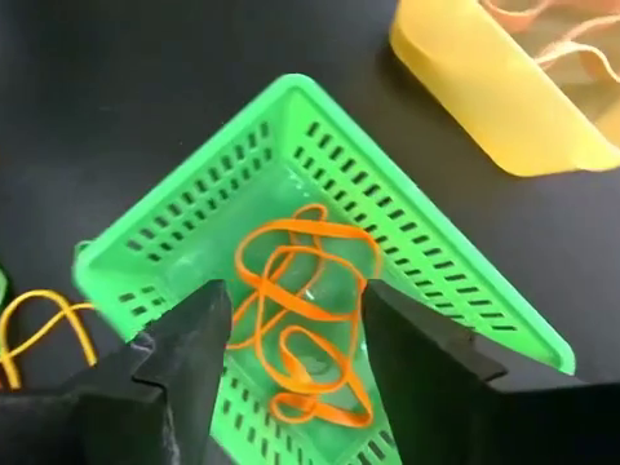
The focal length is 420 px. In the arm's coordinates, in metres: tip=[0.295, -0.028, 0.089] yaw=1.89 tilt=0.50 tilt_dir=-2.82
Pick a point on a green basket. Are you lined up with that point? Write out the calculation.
Green basket: at (292, 156)
Where the gripper would land: (286, 295)
Error right in the image ≈ 0.003 m
Error up in the image ≈ 0.065 m
Image right, in the arm's axes = (cos(yaw), sin(yaw)) = (cos(1.89), sin(1.89)) = (-0.314, 0.949)
Image up, in the arm's axes = (-sin(yaw), cos(yaw)) = (-0.949, -0.314)
Move = error right × image right + error up × image up = 0.003 × (-0.314, 0.949) + 0.065 × (-0.949, -0.314) = (-0.063, -0.018) m
Target = tip + move = (0.295, -0.028) + (-0.063, -0.018) = (0.232, -0.046) m
Distance to move = √((-0.063)² + (-0.018)²) = 0.066 m
Lined up (within 0.02 m)? 0.066 ≥ 0.02, so no
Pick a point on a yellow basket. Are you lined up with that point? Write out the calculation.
Yellow basket: at (495, 91)
Where the gripper would land: (286, 295)
Error right in the image ≈ 0.088 m
Error up in the image ≈ 0.087 m
Image right, in the arm's axes = (cos(yaw), sin(yaw)) = (cos(1.89), sin(1.89)) = (-0.314, 0.949)
Image up, in the arm's axes = (-sin(yaw), cos(yaw)) = (-0.949, -0.314)
Move = error right × image right + error up × image up = 0.088 × (-0.314, 0.949) + 0.087 × (-0.949, -0.314) = (-0.110, 0.056) m
Target = tip + move = (0.295, -0.028) + (-0.110, 0.056) = (0.185, 0.028) m
Distance to move = √((-0.110)² + 0.056²) = 0.123 m
Lined up (within 0.02 m)? 0.123 ≥ 0.02, so no
